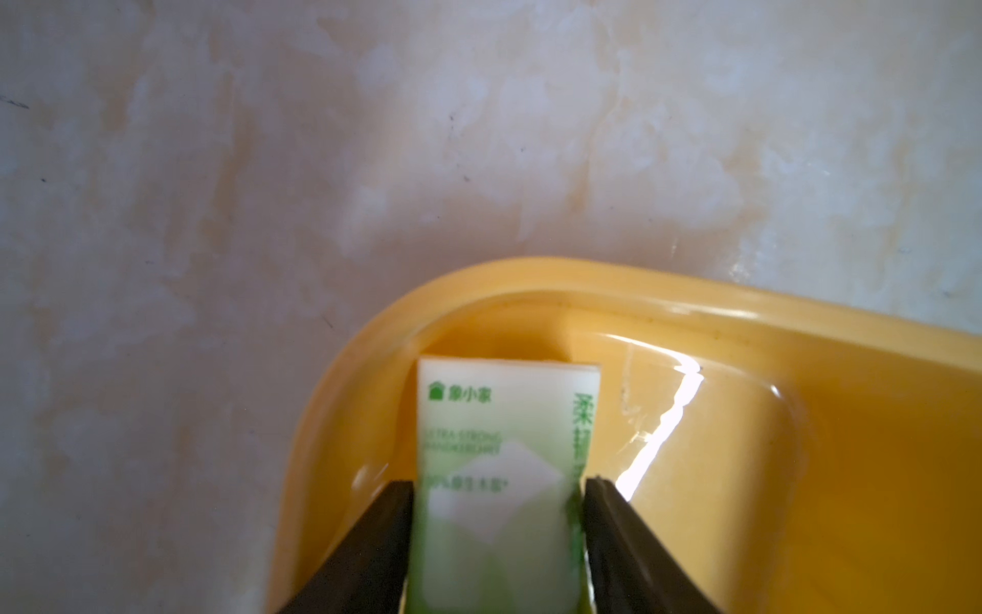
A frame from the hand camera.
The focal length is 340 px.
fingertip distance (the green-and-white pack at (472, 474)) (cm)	2.2
